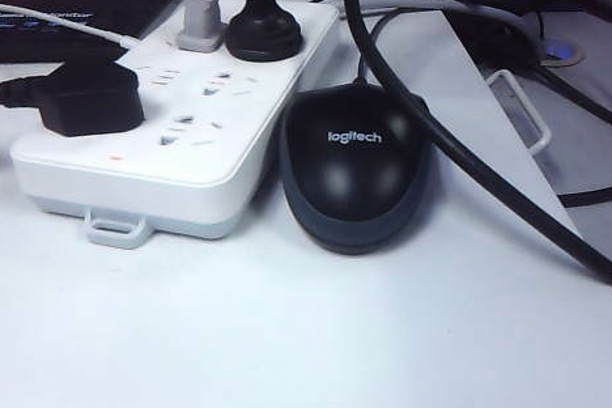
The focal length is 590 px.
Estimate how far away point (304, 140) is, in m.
0.227
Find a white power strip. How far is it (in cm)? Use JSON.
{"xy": [182, 173], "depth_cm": 21.6}
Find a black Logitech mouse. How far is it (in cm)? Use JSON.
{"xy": [353, 156], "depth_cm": 21.8}
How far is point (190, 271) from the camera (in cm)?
21.7
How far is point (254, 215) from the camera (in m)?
0.242
